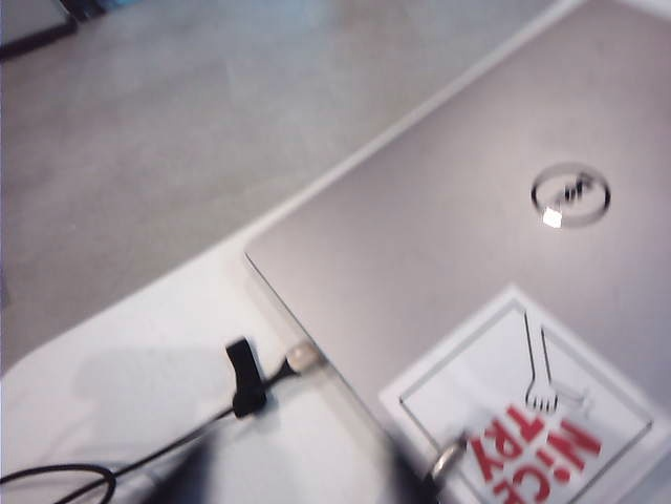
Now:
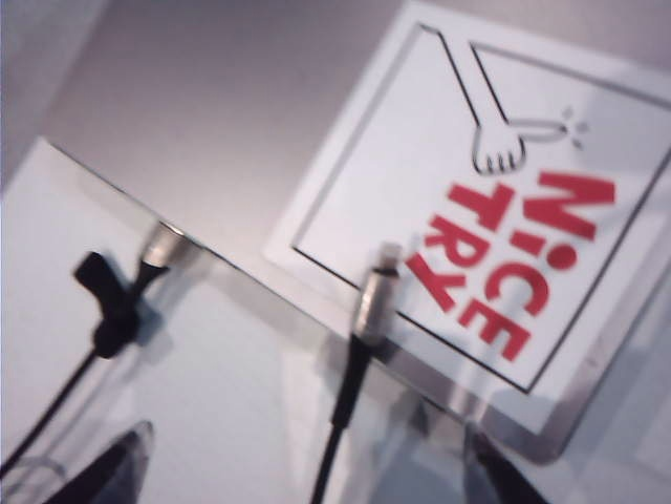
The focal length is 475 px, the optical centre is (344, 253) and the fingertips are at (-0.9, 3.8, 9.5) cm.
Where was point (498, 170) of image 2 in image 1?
[539, 408]
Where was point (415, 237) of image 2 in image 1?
[480, 428]
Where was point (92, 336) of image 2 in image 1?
[232, 398]
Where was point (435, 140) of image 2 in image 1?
[506, 374]
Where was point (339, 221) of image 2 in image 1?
[434, 396]
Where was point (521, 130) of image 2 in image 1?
[557, 391]
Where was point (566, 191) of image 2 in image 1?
[573, 437]
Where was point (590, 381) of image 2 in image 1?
out of view
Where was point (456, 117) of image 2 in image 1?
[521, 366]
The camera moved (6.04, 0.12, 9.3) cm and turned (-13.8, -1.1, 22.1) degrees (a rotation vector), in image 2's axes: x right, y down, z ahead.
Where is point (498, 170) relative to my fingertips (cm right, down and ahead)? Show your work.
Match in image 1: (539, 408)
Lens distortion: small
With the camera's turn undone = (539, 408) rotated by (13.8, 1.1, -22.1) degrees = (566, 209)
Shift in x = 566 - 498 = 68 px
Pixels from centre = 566 - 344 = 222 px
Depth = (focal length · move right - pixels from centre · move ahead) / shift = (475 · 6.04 - 222 · 9.3) / 68 = (2869 - 2064.6) / 68 = 804.4 / 68 = 11.8 cm
Right of the camera = (x - centre x) · depth / focal length = (498 - 344) · 11.8 / 475 = 3.8 cm
Down from the camera = (y - centre y) · depth / focal length = (170 - 253) · 11.8 / 475 = -2.1 cm
Offset = (right, down, depth) - fingertips = (3.8, -2.1, 11.8) - (-0.9, 3.8, 9.5) = (4.7, -5.9, 2.3) cm
Is that point where the fingertips would close? no
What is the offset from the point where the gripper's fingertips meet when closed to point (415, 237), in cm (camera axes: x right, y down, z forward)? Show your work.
Match in image 1: (480, 428)
Lens distortion: small
With the camera's turn undone = (480, 428) rotated by (13.8, 1.1, -22.1) degrees = (516, 248)
Shift in x = 516 - 415 = 101 px
Pixels from centre = 516 - 344 = 172 px
Depth = (focal length · move right - pixels from centre · move ahead) / shift = (475 · 6.04 - 172 · 9.3) / 101 = (2869 - 1599.6) / 101 = 1269.4 / 101 = 12.6 cm
Right of the camera = (x - centre x) · depth / focal length = (415 - 344) · 12.6 / 475 = 1.9 cm
Down from the camera = (y - centre y) · depth / focal length = (237 - 253) · 12.6 / 475 = -0.4 cm
Offset = (right, down, depth) - fingertips = (1.9, -0.4, 12.6) - (-0.9, 3.8, 9.5) = (2.8, -4.2, 3.1) cm
Is that point where the fingertips would close? no
